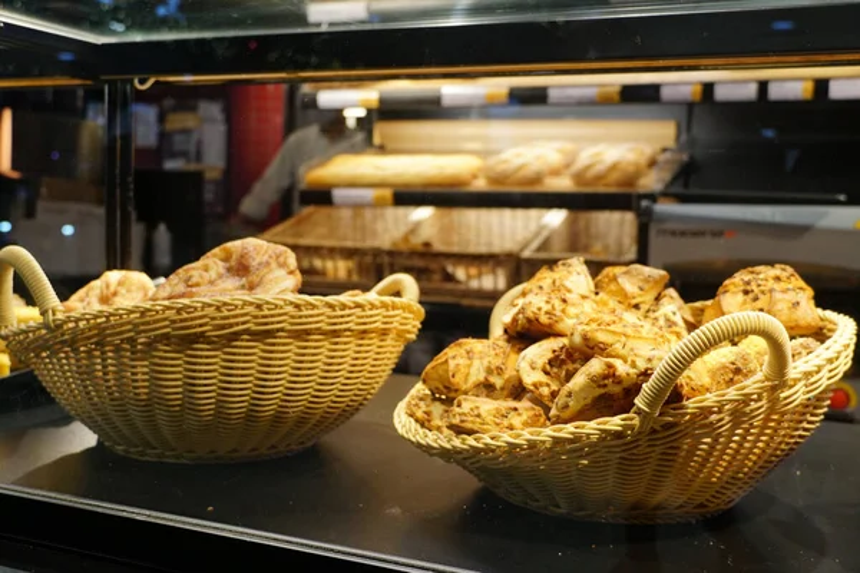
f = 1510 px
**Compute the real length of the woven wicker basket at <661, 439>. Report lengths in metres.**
About 0.40 metres, I think.

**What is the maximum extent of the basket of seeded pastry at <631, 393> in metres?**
Approximately 0.44 metres.

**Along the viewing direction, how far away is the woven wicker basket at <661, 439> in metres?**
It's 1.38 metres away.

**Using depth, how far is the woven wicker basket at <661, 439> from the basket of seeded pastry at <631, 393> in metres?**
I get 0.05 metres.

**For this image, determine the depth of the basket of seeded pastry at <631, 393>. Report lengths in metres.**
Close to 1.39 metres.

